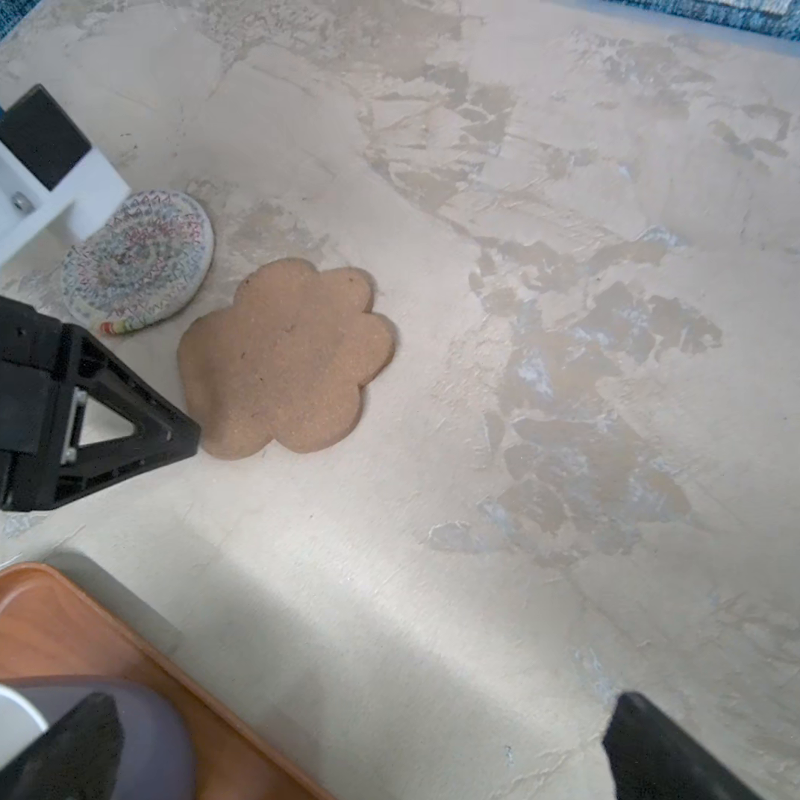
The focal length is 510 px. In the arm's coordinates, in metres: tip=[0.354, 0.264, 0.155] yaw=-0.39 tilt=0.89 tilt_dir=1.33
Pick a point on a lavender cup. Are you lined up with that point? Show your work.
Lavender cup: at (153, 775)
Where the gripper would land, going straight down: (419, 697)
Offset right in the image: about -0.100 m
Offset up in the image: about -0.023 m
Image right, in the arm's axes = (cos(yaw), sin(yaw)) = (cos(-0.39), sin(-0.39)) = (0.925, -0.380)
Image up, in the arm's axes = (-sin(yaw), cos(yaw)) = (0.380, 0.925)
Move = offset right * image right + offset up * image up = -0.100 * (0.925, -0.380) + (-0.023) * (0.380, 0.925) = (-0.101, 0.017) m
Target = tip + move = (0.354, 0.264) + (-0.101, 0.017) = (0.253, 0.281) m
Distance to move = sqrt((-0.101)^2 + 0.017^2) = 0.102 m
Lined up (within 0.02 m)? 0.102 >= 0.02, so no
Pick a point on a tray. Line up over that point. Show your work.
Tray: at (27, 620)
Where the gripper would land, going straight down: (419, 697)
Offset right in the image: about -0.202 m
Offset up in the image: about 0.035 m
Image right, in the arm's axes = (cos(yaw), sin(yaw)) = (cos(-0.39), sin(-0.39)) = (0.925, -0.380)
Image up, in the arm's axes = (-sin(yaw), cos(yaw)) = (0.380, 0.925)
Move = offset right * image right + offset up * image up = -0.202 * (0.925, -0.380) + 0.035 * (0.380, 0.925) = (-0.174, 0.109) m
Target = tip + move = (0.354, 0.264) + (-0.174, 0.109) = (0.180, 0.373) m
Distance to move = sqrt((-0.174)^2 + 0.109^2) = 0.205 m
Lined up to begin with (within 0.02 m)? 0.205 >= 0.02, so no
